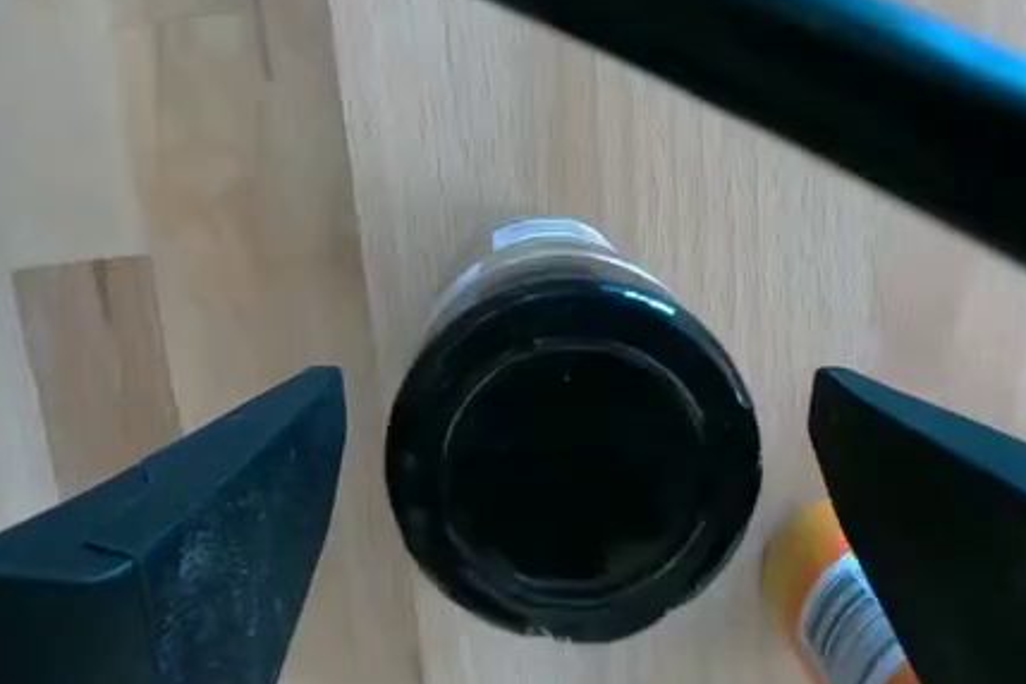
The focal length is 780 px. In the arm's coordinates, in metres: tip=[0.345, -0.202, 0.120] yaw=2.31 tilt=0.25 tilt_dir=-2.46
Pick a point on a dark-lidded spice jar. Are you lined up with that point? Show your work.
Dark-lidded spice jar: pixel (572, 450)
Spot straight below the gripper: (585, 397)
Offset right in the picture ~ -0.003 m
Offset up in the picture ~ -0.001 m
Picture right, in the arm's axes = (cos(yaw), sin(yaw)) = (cos(2.31), sin(2.31)) = (-0.674, 0.739)
Picture up, in the arm's axes = (-sin(yaw), cos(yaw)) = (-0.739, -0.674)
Move = offset right * picture right + offset up * picture up = -0.003 * (-0.674, 0.739) + (-0.001) * (-0.739, -0.674) = (0.003, -0.002) m
New position = tip + move = (0.345, -0.202) + (0.003, -0.002) = (0.348, -0.204) m
Length of the move = sqrt(0.003**2 + (-0.002)**2) = 0.004 m
Lined up (within 0.02 m)? 0.004 < 0.02, so yes
